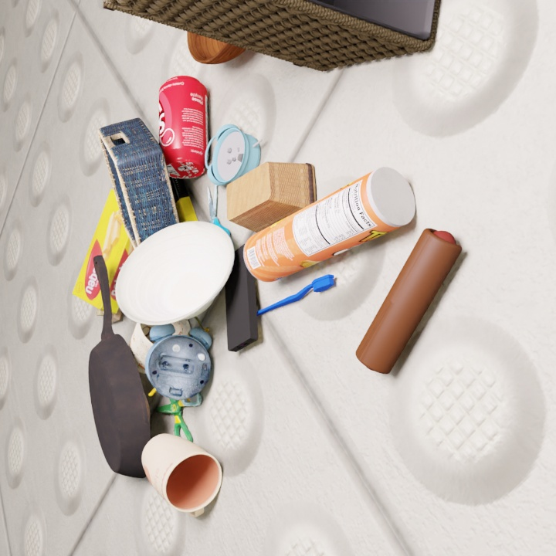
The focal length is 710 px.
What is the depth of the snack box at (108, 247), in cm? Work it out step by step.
Edges: (113, 189), (74, 296)
Real size across the line of sight ≈ 19.5 cm
Apparent size = √((113 − 74)² + (296 − 189)²) = 114 px
Depth = focal length × real size ÷ apparent size = 710 × 19.5 ÷ 114 = 121.4 cm
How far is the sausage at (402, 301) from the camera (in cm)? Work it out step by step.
Edges: (446, 231), (368, 368)
Real size across the line of sight ≈ 15.2 cm
Apparent size = √((446 − 368)² + (368 − 231)²) = 158 px
Depth = focal length × real size ÷ apparent size = 710 × 15.2 ÷ 158 = 68.3 cm
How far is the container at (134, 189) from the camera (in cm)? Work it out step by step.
Edges: (122, 121), (153, 234)
Real size across the line of sight ≈ 17.6 cm
Apparent size = √((153 − 122)² + (234 − 121)²) = 117 px
Depth = focal length × real size ÷ apparent size = 710 × 17.6 ÷ 117 = 106.8 cm
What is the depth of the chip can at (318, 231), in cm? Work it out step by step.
Edges: (247, 269), (411, 187)
Real size across the line of sight ≈ 20.2 cm
Apparent size = √((411 − 247)² + (269 − 187)²) = 183 px
Depth = focal length × real size ÷ apparent size = 710 × 20.2 ÷ 183 = 78.4 cm
